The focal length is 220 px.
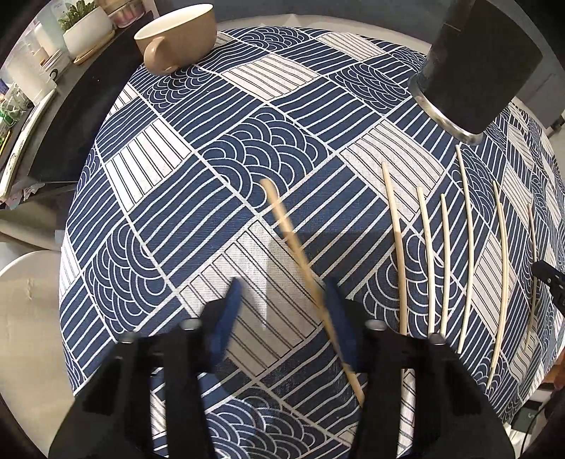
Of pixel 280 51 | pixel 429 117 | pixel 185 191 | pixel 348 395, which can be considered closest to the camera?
pixel 348 395

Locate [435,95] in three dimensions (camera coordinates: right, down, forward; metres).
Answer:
(0.161, -0.142, 0.151)

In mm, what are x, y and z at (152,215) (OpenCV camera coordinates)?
(-95, -11, 141)

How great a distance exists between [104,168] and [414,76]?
362 mm

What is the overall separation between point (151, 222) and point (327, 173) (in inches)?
5.22

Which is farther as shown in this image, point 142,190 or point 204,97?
point 204,97

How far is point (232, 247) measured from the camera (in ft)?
0.441

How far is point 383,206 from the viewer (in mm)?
142

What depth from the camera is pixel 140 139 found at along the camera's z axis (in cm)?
16.1

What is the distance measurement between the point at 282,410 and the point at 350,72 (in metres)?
0.310

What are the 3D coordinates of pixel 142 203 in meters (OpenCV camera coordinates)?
(-0.108, -0.021, 0.144)

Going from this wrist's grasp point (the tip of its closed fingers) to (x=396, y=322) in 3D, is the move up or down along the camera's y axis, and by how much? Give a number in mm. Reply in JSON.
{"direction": "down", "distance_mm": 27}

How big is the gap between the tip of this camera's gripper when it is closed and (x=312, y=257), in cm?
2.7

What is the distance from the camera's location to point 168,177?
0.149 metres

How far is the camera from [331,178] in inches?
5.79

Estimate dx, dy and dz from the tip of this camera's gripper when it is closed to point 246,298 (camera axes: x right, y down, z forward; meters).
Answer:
(-0.021, 0.006, -0.005)

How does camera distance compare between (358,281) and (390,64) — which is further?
(390,64)

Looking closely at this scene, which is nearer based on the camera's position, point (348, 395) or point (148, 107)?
point (348, 395)

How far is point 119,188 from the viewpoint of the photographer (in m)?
0.147

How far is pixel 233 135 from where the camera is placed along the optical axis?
6.21 inches

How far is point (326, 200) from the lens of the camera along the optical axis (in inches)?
5.62

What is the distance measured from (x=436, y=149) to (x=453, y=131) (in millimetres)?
51

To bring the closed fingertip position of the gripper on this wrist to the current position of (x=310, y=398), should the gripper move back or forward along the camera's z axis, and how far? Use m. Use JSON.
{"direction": "back", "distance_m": 0.023}

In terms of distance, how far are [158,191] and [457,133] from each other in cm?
29.6

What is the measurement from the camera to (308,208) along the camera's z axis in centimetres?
14.1

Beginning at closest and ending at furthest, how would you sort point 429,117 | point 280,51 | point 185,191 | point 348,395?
point 348,395, point 185,191, point 429,117, point 280,51

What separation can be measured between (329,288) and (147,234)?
0.420 feet
